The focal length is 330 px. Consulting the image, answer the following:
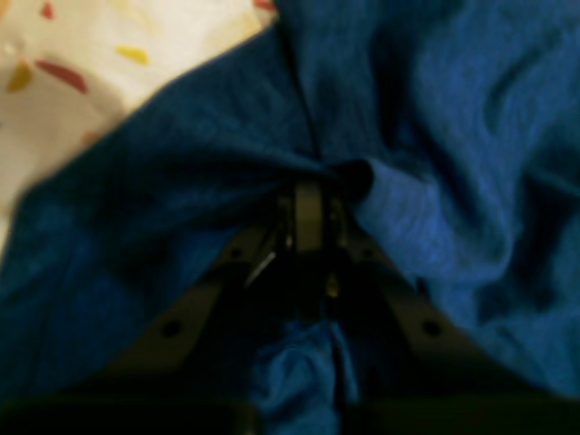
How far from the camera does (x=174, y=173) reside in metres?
0.101

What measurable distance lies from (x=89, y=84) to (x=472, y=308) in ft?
0.518

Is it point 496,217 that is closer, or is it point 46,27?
point 46,27

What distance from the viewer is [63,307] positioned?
4.15 inches

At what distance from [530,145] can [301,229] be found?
94mm

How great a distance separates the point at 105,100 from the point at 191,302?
0.070m

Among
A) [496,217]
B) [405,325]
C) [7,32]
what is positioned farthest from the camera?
[496,217]

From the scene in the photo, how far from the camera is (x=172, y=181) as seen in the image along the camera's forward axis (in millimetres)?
101

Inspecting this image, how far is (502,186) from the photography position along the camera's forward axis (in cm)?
12.0

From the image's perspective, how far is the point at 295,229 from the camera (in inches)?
3.97

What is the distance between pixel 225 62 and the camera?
0.331 feet

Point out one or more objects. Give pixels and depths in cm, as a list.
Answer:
- t-shirt [486,151]: 11.4 cm

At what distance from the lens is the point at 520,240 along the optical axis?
0.129 meters

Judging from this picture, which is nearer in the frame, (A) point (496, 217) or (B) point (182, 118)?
(B) point (182, 118)

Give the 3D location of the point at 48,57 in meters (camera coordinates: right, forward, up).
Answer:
(-0.069, 0.096, 0.046)

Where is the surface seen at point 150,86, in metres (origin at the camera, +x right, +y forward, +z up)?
(-0.042, 0.102, 0.040)

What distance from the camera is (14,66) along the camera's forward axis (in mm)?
95
